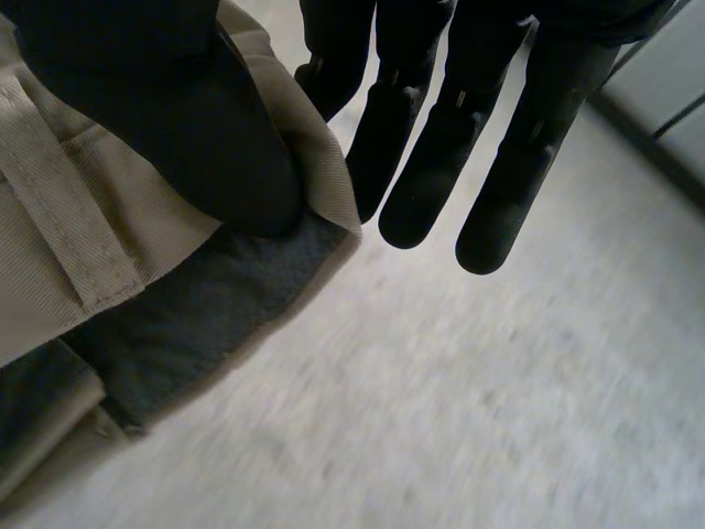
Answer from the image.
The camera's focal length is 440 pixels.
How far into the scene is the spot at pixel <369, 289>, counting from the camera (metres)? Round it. 0.65m
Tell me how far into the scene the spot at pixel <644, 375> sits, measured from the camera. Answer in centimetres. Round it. 78cm
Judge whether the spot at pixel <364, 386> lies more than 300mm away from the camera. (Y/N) Y
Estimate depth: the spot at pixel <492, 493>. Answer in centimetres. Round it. 56cm
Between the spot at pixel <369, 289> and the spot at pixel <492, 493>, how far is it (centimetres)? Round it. 32cm
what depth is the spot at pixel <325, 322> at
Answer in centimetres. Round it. 60cm
